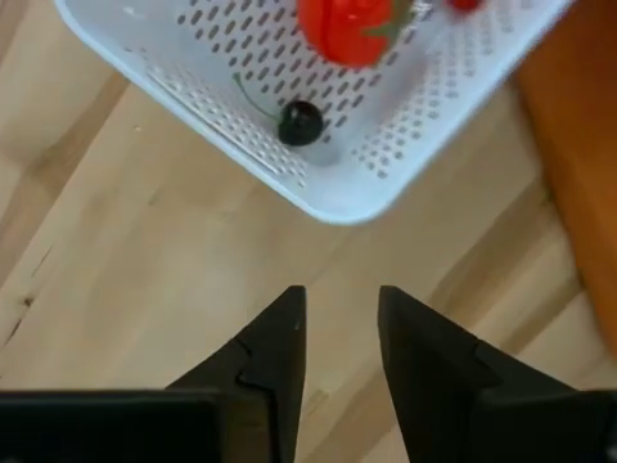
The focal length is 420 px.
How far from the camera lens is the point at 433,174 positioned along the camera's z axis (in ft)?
0.825

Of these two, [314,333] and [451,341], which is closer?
[451,341]

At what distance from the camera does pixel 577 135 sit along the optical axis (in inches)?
9.32

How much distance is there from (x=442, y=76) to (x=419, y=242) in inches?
4.20

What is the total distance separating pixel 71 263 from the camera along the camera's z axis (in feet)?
0.853

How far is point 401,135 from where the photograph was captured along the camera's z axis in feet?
0.626

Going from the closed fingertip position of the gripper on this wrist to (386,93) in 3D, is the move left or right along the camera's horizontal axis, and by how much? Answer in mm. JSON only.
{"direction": "right", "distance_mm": 32}

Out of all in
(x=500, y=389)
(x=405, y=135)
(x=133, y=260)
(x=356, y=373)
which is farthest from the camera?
(x=356, y=373)

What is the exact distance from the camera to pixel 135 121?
235 millimetres

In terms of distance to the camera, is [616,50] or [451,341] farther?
[616,50]

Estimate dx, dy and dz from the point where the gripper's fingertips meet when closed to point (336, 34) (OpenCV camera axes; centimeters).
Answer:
(0.1, -10.7, 7.3)

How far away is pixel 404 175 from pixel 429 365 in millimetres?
108

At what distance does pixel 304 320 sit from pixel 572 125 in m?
0.226

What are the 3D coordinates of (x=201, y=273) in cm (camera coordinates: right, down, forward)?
(-6.8, 2.7, 26.6)

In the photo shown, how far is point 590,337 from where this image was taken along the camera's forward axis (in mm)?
294

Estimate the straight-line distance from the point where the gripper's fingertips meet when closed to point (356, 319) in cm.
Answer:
17.8

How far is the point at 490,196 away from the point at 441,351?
21.3 cm

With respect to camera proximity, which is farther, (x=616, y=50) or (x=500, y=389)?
(x=616, y=50)

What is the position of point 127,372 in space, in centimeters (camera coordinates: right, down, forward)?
(-12.6, 9.8, 28.8)

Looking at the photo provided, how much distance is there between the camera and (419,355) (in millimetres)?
76

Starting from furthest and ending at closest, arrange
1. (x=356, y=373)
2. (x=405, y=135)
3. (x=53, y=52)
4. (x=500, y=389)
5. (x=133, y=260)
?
(x=356, y=373), (x=133, y=260), (x=53, y=52), (x=405, y=135), (x=500, y=389)

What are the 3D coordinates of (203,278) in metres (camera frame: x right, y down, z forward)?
(-0.067, 0.030, 0.267)

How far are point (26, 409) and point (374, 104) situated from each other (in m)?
0.224

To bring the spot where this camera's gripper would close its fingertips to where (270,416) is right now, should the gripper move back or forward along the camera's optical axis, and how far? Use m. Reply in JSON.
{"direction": "back", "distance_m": 0.053}

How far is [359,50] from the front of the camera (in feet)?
0.623

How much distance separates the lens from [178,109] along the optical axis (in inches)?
5.92

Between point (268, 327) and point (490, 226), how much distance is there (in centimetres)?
22.3
